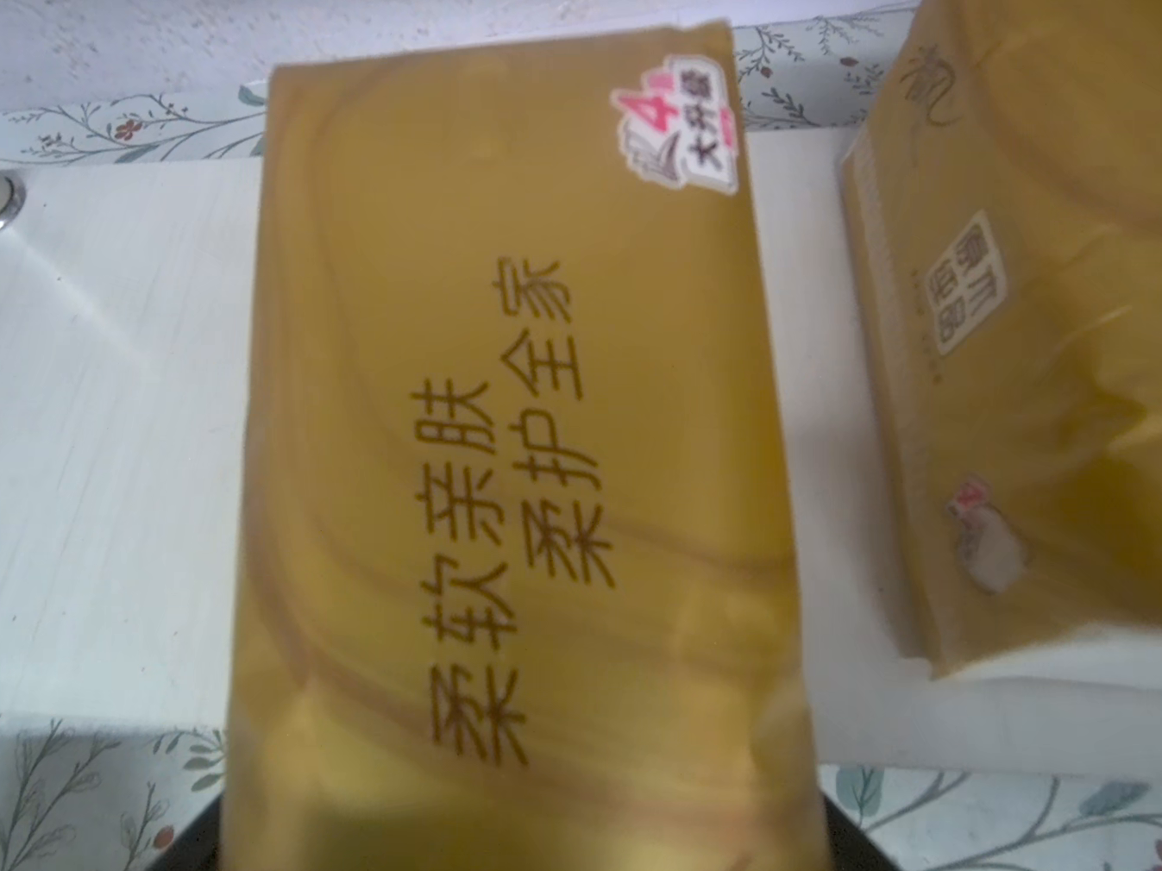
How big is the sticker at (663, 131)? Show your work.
True size ≈ 1.8 cm
Edge pixels: (618, 139), (735, 119)
Size in pixels = √((735 - 618)² + (139 - 119)²) = 119 px
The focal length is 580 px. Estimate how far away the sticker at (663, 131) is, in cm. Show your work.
Depth = focal length · true size / size in pixels = 580 · 1.8 / 119 = 8.8 cm
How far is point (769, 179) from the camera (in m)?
0.211
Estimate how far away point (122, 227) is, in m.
0.233
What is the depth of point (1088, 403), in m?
0.101
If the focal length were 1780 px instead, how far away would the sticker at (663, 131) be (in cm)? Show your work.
Depth = focal length · true size / size in pixels = 1780 · 1.8 / 119 = 26.9 cm
